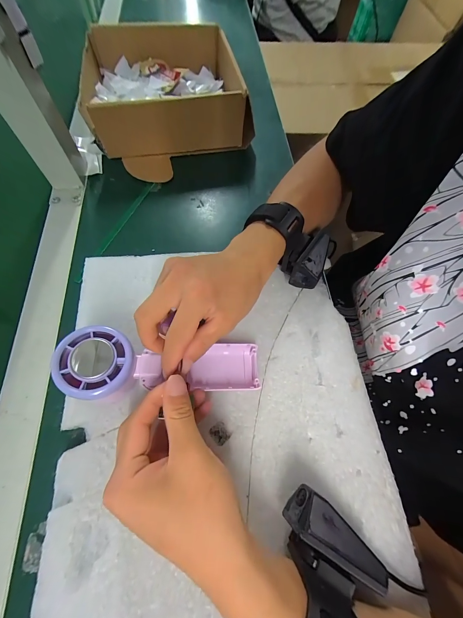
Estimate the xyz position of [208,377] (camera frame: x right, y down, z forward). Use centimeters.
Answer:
(-2.2, 6.4, 23.5)

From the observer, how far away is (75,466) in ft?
0.68

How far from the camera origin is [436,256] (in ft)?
0.62

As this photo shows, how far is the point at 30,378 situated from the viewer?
0.24 m

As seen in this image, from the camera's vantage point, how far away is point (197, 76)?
0.42 metres

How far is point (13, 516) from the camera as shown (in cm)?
20.2

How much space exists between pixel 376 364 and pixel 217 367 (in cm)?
15.5

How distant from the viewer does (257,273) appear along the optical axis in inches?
8.64

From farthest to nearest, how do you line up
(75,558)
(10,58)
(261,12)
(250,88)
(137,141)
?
1. (261,12)
2. (250,88)
3. (137,141)
4. (10,58)
5. (75,558)

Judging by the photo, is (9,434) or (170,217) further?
(170,217)

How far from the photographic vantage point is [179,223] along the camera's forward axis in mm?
327

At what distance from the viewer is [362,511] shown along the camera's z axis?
0.20m

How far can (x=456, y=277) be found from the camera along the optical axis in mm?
184

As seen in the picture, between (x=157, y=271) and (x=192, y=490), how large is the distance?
0.692 ft

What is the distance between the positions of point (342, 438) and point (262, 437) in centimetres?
7.2

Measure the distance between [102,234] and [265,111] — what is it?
35.4cm

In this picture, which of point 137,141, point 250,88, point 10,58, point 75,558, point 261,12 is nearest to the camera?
point 75,558

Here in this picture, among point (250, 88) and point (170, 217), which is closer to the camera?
point (170, 217)

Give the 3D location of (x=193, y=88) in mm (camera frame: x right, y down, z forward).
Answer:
(-62, -355, 404)

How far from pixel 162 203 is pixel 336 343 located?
0.914 feet

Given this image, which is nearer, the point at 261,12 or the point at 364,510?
the point at 364,510

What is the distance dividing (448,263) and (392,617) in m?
0.24

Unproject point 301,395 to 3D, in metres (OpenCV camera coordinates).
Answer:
(0.066, 0.082, 0.238)
